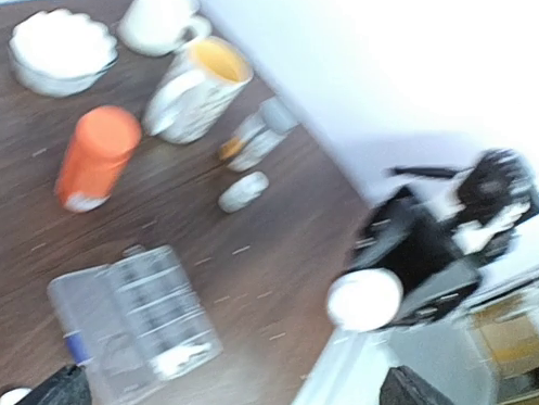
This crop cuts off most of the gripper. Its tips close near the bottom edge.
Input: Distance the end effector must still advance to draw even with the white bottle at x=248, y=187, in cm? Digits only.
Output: 36.6
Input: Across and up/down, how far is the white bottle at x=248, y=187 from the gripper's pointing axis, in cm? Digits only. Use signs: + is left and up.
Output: (-1.5, -8.5)
